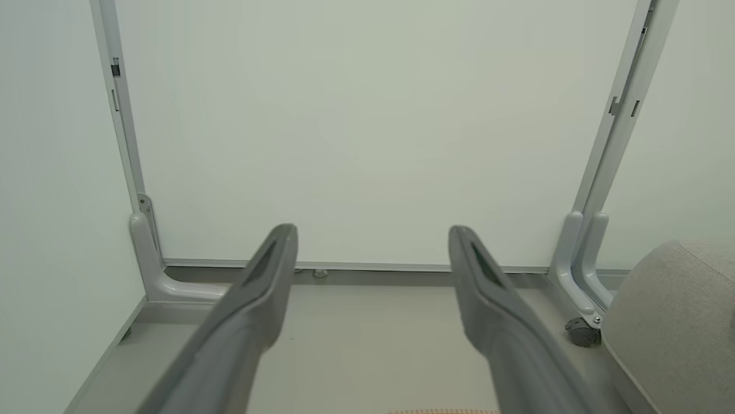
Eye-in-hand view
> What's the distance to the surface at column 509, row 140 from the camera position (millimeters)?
Depth: 807 millimeters.
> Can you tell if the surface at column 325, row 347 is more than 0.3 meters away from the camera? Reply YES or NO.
YES.
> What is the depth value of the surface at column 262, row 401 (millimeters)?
635 millimeters, roughly.
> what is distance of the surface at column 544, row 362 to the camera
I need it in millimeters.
67 millimeters from the camera.
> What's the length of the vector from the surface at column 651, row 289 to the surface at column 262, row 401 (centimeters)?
Looks like 66.2 centimeters.
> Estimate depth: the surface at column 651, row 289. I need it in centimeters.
58.7 centimeters or so.
